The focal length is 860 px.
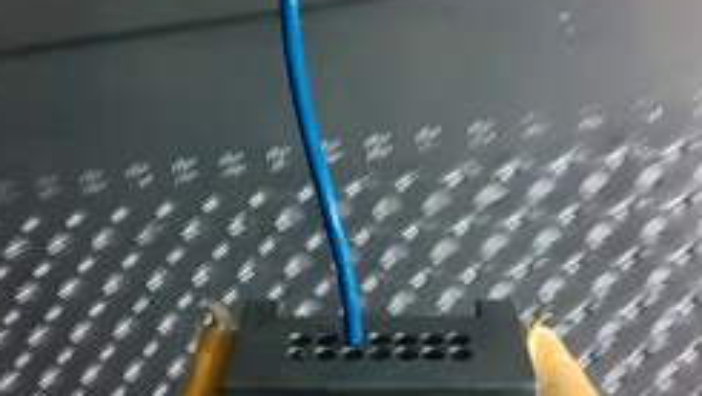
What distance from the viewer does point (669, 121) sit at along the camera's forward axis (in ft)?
1.029

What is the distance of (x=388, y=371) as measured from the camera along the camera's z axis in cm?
11.9

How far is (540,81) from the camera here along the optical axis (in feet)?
1.044

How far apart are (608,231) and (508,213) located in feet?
0.125

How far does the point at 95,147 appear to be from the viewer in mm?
353

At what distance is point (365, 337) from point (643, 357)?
0.242 metres

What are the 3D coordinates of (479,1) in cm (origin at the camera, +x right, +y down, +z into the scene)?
(4.7, -7.1, 31.6)

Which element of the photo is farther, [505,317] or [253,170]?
[253,170]

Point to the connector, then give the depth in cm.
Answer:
(379, 357), 12.3 cm

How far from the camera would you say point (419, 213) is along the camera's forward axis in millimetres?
336

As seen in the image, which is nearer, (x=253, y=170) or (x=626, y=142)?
(x=626, y=142)

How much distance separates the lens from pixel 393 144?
0.332 meters

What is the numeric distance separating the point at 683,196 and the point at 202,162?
0.185 meters

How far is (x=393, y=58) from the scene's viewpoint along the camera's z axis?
325mm

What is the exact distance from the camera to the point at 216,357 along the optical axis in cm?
13.0

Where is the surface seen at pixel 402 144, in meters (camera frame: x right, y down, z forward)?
(0.020, -0.020, 0.332)

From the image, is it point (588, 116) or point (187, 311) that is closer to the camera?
point (588, 116)

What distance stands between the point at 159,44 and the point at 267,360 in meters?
0.240
